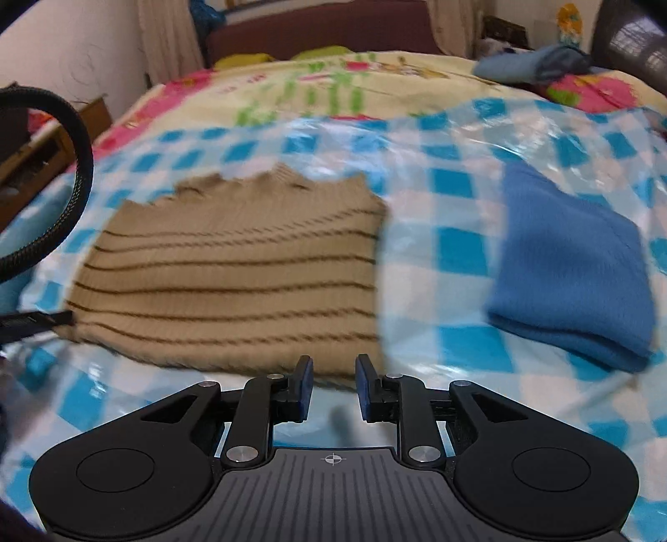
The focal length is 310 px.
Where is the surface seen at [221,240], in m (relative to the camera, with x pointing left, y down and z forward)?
(0.113, -0.045, 0.291)

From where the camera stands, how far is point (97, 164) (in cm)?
61.5

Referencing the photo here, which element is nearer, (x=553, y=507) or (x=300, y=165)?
(x=553, y=507)

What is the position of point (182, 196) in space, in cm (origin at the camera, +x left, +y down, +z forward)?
(20.9, -12.2, 37.5)

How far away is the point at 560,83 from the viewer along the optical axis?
449 millimetres

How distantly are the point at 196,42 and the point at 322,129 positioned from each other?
217.1 cm

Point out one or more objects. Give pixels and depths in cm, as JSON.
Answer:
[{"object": "folded blue cloth", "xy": [571, 271], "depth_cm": 20.1}]

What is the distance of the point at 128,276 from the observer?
11.14 inches

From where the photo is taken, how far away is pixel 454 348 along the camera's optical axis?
20.7 cm

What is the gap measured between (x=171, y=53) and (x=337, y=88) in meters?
2.04

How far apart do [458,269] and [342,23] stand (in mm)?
2067

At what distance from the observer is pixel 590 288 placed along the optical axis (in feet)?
0.61

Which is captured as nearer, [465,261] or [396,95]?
[465,261]

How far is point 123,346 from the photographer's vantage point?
0.23 metres

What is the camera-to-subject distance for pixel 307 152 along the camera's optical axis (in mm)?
435

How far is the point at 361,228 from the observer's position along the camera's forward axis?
0.917ft

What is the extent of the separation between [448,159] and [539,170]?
0.14 m

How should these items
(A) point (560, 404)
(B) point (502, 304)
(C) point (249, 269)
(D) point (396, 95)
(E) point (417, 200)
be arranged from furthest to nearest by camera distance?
(D) point (396, 95) → (E) point (417, 200) → (C) point (249, 269) → (B) point (502, 304) → (A) point (560, 404)
